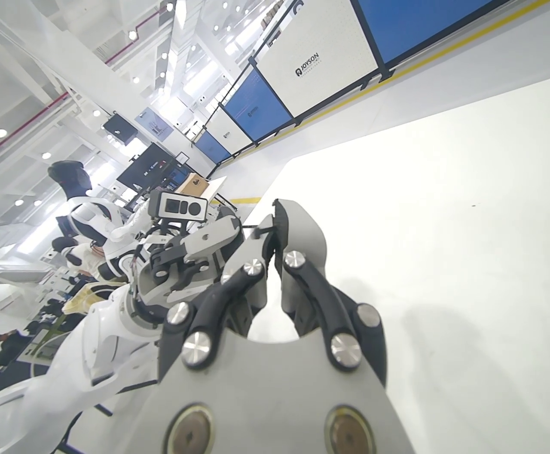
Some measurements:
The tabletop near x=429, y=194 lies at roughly 28 centimeters from the camera.
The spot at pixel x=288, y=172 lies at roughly 67 centimeters from the camera.
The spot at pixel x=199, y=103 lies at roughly 505 centimeters from the camera.
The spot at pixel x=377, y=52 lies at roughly 204 centimeters from the camera.
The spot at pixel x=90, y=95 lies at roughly 299 centimeters from the camera.
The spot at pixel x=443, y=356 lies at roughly 18 centimeters from the camera.
